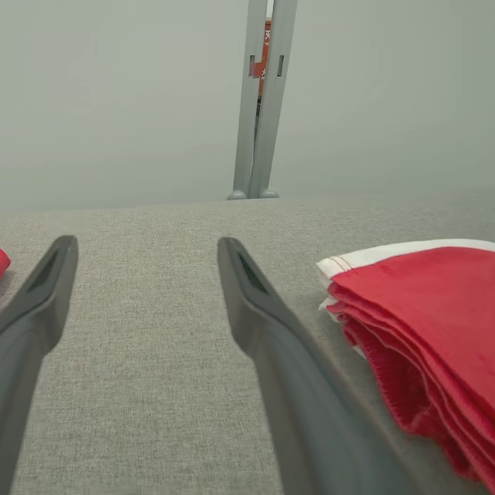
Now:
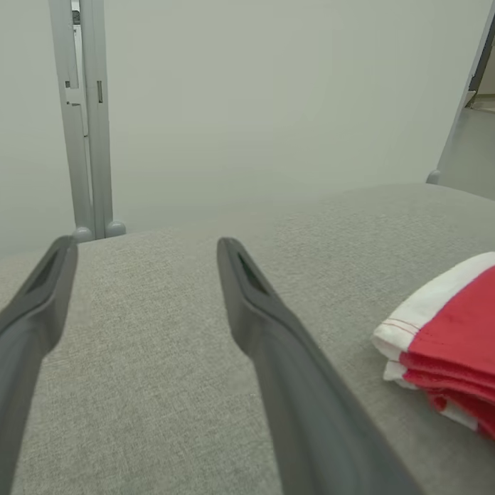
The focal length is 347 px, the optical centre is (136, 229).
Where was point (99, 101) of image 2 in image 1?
[278, 74]
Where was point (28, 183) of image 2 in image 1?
[199, 146]
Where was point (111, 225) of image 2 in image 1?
[265, 192]
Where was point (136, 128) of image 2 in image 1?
[309, 102]
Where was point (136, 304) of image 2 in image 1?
[328, 245]
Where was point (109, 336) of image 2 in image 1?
[310, 262]
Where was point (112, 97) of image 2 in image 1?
[291, 71]
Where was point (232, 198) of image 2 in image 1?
[396, 181]
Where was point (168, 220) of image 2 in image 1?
[321, 195]
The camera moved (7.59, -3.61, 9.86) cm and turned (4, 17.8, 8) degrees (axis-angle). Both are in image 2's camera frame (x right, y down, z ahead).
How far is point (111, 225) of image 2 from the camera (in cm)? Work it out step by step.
In image 1: (265, 192)
Lens distortion: small
Without the rotation = (265, 192) rotated by (-4, -17.8, -8) degrees = (147, 209)
Shift in x = 147 - 111 = 36 px
Pixels from centre = 147 - 136 = 11 px
Depth = (focal length · move right - pixels from centre · move ahead) / shift = (347 · 7.59 - 11 · 9.86) / 36 = (2633.73 - 108.46) / 36 = 2525.27 / 36 = 70.1 cm
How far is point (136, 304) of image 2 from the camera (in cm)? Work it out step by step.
In image 1: (328, 245)
Lens distortion: small
Without the rotation = (328, 245) rotated by (-4, -17.8, -8) degrees = (207, 249)
Shift in x = 207 - 136 = 71 px
Pixels from centre = 207 - 136 = 71 px
Depth = (focal length · move right - pixels from centre · move ahead) / shift = (347 · 7.59 - 71 · 9.86) / 71 = (2633.73 - 700.06) / 71 = 1933.67 / 71 = 27.2 cm
